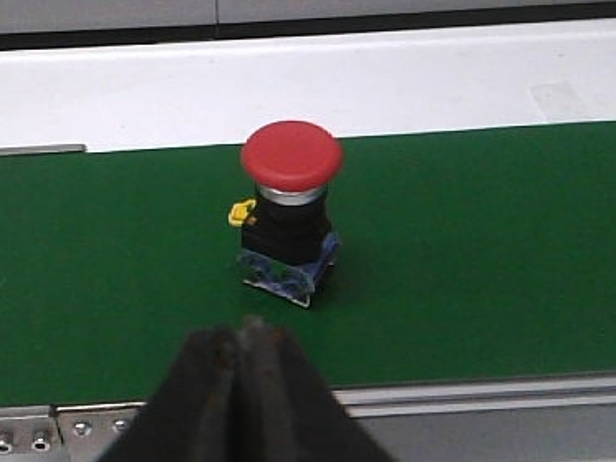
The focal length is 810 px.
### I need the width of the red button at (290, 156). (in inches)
Just about 1.5 inches.

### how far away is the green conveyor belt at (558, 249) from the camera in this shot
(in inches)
14.4 inches, roughly.

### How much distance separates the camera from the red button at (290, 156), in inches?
I'd say 12.1 inches.

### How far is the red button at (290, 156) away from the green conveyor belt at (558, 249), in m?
Best guess: 0.143 metres.

